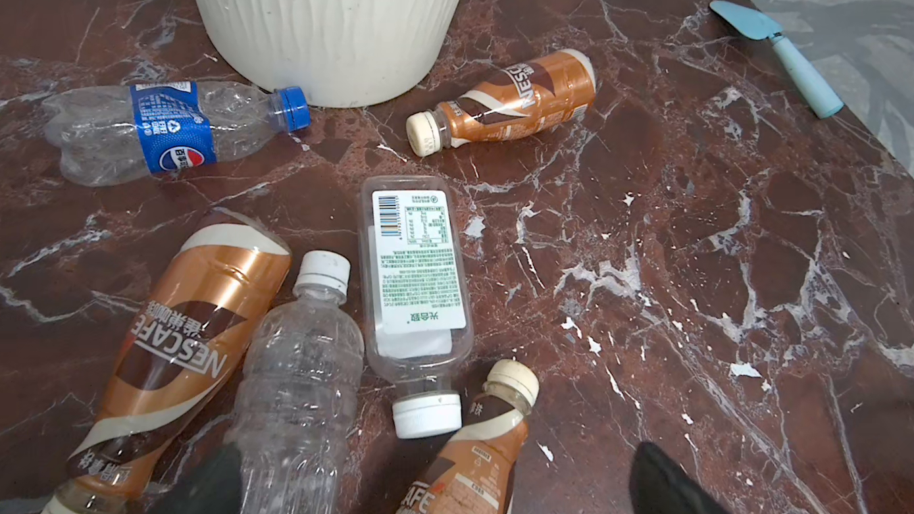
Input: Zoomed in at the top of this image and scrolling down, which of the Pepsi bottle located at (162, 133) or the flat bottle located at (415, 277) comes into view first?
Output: The Pepsi bottle.
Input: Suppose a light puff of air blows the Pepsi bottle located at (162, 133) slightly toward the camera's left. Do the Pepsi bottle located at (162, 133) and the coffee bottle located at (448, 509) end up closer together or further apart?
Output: Further apart.
